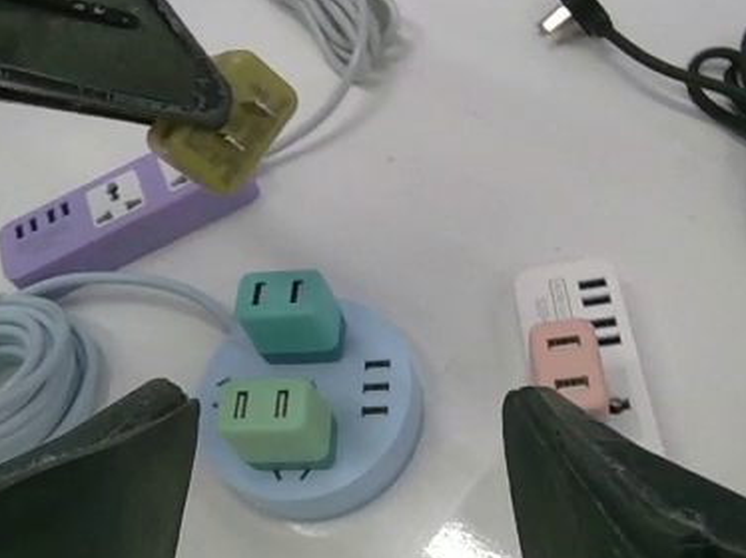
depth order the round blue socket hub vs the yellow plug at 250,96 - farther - the round blue socket hub
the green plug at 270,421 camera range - 12 inches
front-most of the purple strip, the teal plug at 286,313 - the teal plug
